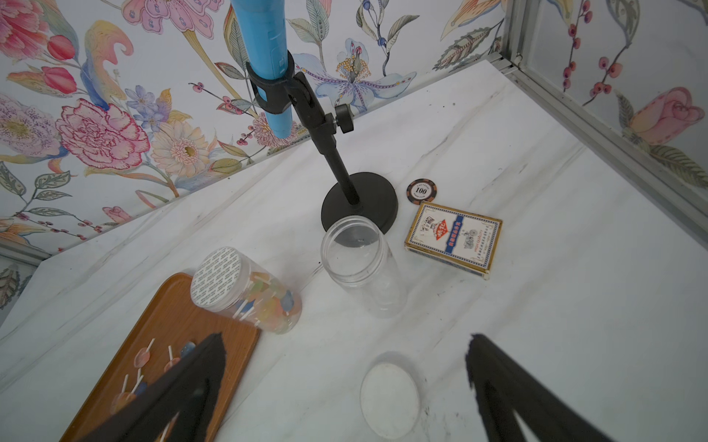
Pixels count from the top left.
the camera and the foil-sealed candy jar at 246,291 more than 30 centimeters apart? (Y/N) N
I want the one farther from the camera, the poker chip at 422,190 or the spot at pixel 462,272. the poker chip at 422,190
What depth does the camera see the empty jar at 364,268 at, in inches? 7.2 inches
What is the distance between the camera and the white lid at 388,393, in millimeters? 225 millimeters
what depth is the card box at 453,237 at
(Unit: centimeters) 27.1 centimeters
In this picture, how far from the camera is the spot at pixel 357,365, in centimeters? 25.5 centimeters
